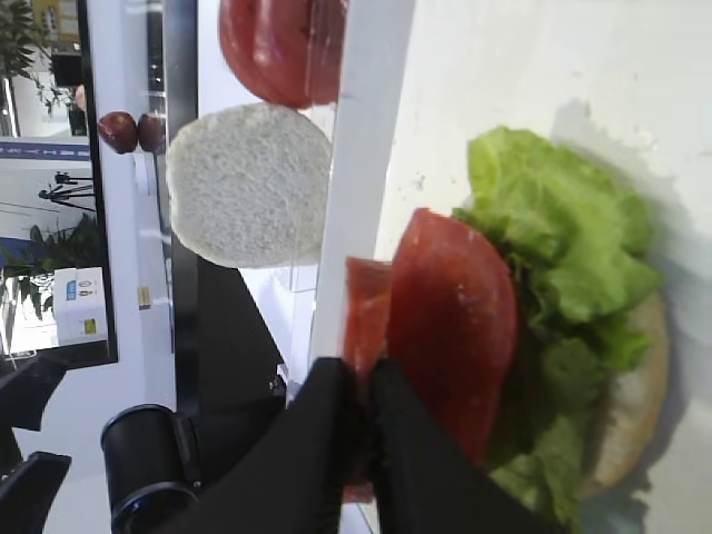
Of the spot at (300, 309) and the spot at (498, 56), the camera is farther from the spot at (300, 309).
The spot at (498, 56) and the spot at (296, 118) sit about 4.4 inches from each other.
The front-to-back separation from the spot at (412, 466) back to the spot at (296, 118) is 7.0 inches.
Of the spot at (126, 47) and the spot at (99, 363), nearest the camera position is the spot at (126, 47).
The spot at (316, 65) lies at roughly 9.3 inches from the camera.
